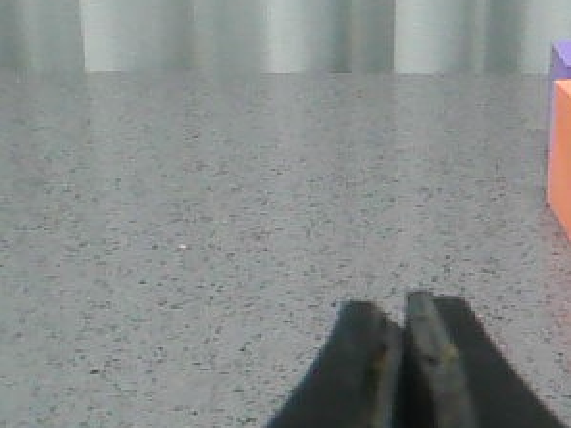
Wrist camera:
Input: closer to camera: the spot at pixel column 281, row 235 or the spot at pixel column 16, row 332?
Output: The spot at pixel column 16, row 332.
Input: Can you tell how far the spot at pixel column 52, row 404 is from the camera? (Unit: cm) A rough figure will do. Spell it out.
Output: Thirty-one centimetres.
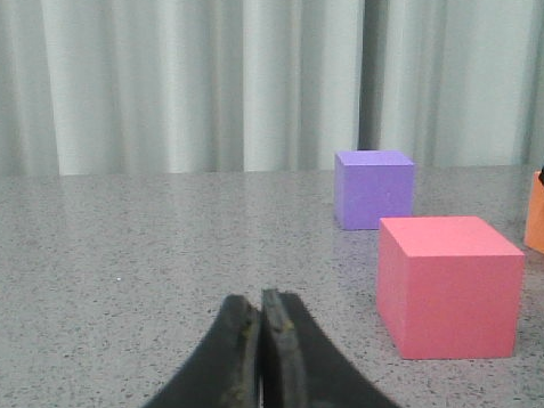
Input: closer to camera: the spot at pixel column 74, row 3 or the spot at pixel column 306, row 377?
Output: The spot at pixel column 306, row 377.
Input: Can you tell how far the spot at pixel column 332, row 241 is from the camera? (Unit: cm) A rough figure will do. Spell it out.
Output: Forty-seven centimetres.
